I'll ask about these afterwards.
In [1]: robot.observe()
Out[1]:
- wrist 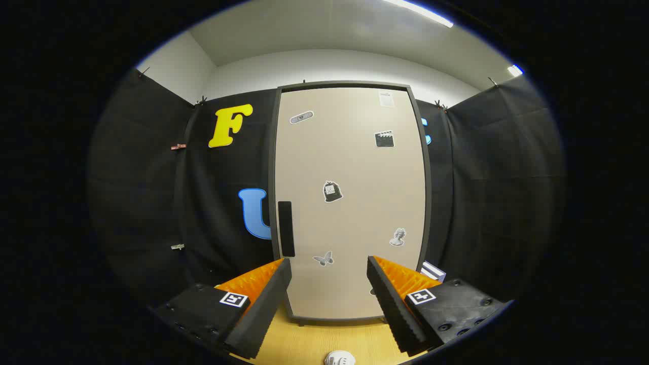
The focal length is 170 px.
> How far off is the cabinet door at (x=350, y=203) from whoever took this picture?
About 355 millimeters
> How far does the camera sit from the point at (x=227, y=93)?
About 836 millimeters
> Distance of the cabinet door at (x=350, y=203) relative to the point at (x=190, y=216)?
About 944 millimeters
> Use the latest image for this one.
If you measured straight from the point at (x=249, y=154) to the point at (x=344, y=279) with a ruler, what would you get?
About 797 millimeters
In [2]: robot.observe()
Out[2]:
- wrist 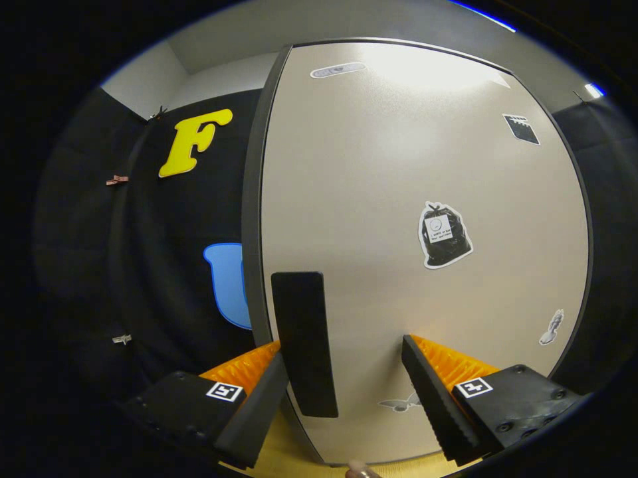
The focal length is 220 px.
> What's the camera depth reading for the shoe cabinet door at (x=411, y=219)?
About 139 millimeters
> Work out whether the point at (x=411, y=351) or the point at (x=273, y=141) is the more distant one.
The point at (x=273, y=141)
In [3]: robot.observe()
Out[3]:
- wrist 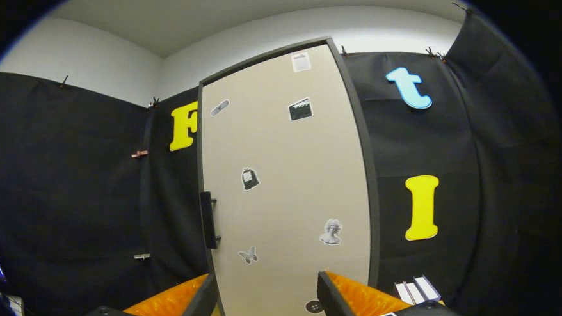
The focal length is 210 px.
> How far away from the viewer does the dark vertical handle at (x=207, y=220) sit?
About 430 millimeters
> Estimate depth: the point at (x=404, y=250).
About 657 millimeters
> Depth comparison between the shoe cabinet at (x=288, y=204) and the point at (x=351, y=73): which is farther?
The point at (x=351, y=73)
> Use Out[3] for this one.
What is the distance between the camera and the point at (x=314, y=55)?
About 404 millimeters
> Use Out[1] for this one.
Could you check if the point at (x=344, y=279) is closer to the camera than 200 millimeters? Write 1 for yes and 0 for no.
0
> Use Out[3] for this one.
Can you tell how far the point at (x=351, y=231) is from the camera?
About 318 millimeters
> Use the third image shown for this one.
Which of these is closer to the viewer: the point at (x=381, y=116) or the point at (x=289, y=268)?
The point at (x=289, y=268)
